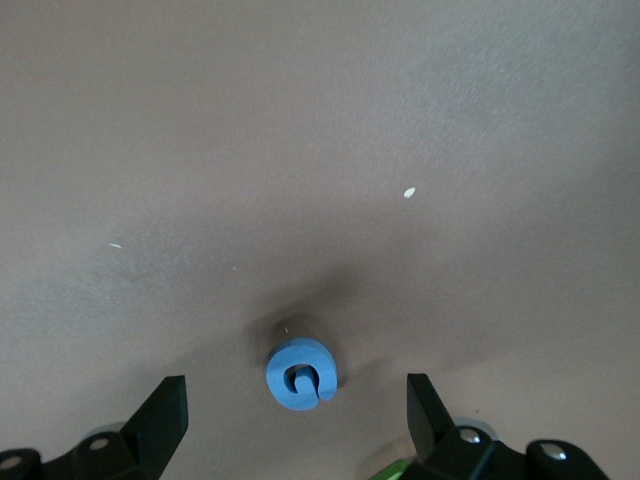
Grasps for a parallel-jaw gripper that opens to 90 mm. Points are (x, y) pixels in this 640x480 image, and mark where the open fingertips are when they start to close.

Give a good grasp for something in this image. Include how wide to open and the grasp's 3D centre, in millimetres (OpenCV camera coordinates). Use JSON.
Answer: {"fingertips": [[247, 356], [362, 385]], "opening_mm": 55, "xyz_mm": [-8, 60, 180]}

